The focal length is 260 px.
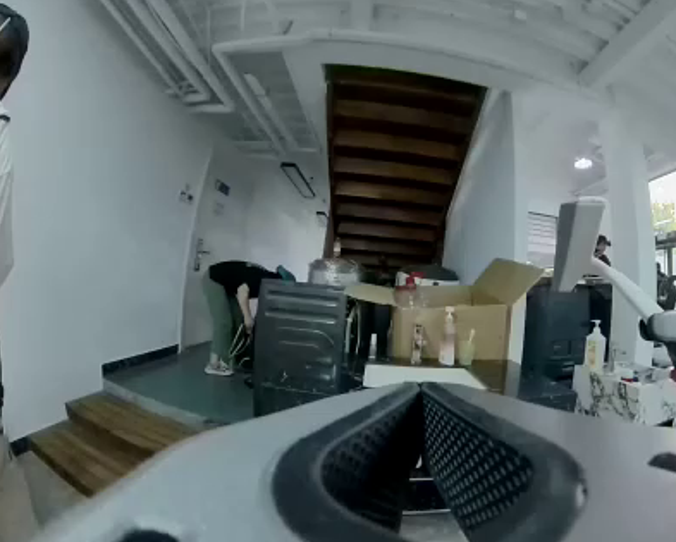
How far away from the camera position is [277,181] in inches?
171.23

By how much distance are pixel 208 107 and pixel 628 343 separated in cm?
378.2

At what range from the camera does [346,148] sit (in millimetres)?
2348

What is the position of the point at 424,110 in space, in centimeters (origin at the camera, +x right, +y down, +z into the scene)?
(66.2, -136.9, 187.5)

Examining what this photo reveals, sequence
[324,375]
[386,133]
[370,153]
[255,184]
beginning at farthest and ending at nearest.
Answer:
[255,184] → [370,153] → [386,133] → [324,375]

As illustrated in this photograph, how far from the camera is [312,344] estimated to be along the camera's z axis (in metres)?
1.455

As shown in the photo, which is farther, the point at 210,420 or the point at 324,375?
the point at 210,420

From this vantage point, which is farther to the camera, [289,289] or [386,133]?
[386,133]

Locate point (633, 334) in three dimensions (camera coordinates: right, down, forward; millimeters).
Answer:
(1793, 458, 924)

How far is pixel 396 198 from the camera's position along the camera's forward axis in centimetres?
256.5

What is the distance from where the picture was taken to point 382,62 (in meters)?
1.454

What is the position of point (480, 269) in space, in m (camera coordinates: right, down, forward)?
(1.104, -0.004, 1.810)

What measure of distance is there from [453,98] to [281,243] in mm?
3806

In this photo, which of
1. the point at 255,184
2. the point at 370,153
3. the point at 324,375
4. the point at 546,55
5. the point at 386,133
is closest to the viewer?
the point at 324,375

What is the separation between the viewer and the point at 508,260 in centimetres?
135.6

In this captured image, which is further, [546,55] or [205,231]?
[205,231]

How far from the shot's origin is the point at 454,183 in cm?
222.9

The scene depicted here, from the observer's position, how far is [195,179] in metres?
2.536

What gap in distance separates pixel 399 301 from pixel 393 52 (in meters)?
1.614

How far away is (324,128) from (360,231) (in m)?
1.235

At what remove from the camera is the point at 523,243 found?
1.284m

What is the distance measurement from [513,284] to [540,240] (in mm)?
2559

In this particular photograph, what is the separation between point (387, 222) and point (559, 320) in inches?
85.76
